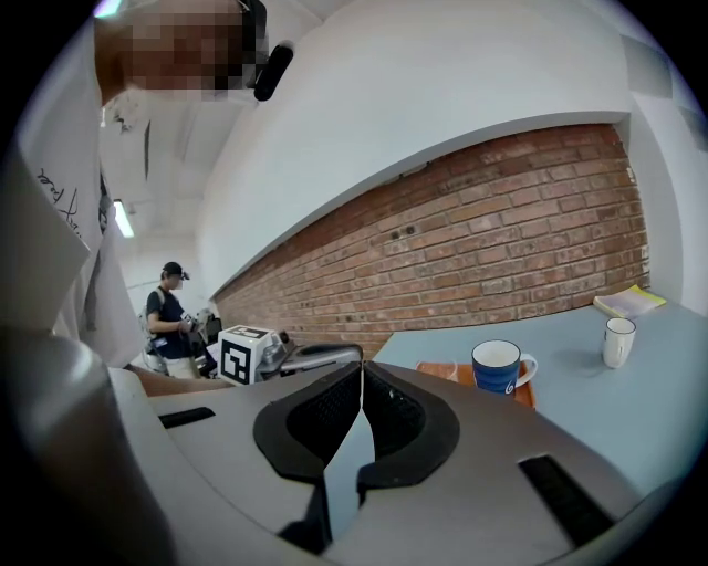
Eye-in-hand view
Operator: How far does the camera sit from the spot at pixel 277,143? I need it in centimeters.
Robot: I'd estimate 77.4cm.
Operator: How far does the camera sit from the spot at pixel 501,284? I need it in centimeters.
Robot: I'd estimate 50.4cm.
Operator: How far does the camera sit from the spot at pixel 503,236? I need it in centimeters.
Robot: I'd estimate 46.9cm.
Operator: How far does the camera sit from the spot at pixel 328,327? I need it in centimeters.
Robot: I'd estimate 103.5cm.
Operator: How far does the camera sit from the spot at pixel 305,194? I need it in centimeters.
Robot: I'd estimate 72.7cm.
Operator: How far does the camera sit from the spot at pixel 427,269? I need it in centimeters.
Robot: I'd estimate 64.4cm.
